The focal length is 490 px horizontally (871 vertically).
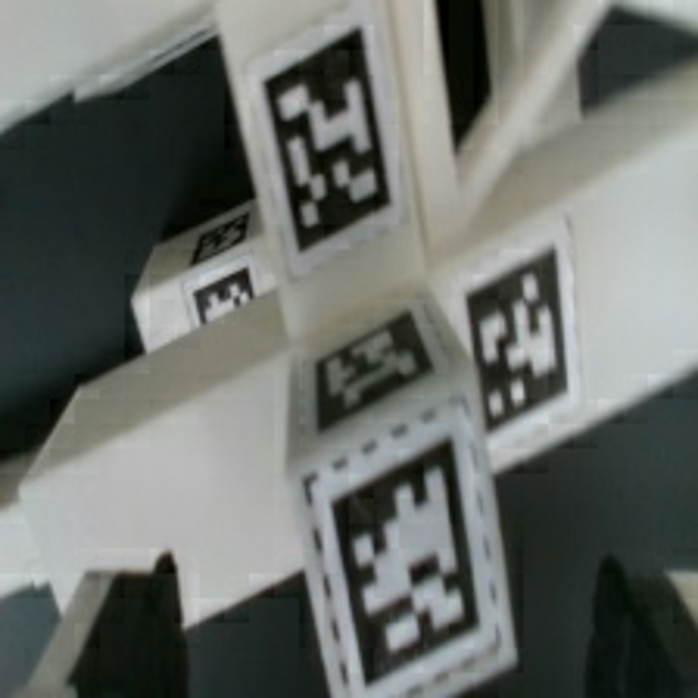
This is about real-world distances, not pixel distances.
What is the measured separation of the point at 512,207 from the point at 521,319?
0.014m

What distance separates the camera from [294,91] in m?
0.094

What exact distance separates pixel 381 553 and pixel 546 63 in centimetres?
6.9

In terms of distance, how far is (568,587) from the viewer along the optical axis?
9.26 inches

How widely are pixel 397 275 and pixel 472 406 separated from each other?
0.033 meters

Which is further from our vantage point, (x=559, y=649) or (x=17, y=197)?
(x=559, y=649)

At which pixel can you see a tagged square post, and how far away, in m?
(391,515), 0.077 m

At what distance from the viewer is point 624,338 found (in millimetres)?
110

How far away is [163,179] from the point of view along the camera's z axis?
192mm

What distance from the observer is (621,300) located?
0.109 m

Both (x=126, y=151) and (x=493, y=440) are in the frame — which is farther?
(x=126, y=151)

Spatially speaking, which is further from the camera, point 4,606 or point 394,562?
point 4,606

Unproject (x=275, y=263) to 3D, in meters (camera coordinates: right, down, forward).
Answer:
(-0.016, -0.009, 0.101)

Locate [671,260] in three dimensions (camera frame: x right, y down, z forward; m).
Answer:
(0.069, -0.010, 0.107)

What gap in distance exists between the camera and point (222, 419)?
0.105 metres

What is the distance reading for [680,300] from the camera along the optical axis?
4.32 inches

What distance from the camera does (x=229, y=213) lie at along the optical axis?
7.71 inches

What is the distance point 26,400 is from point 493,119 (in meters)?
0.197
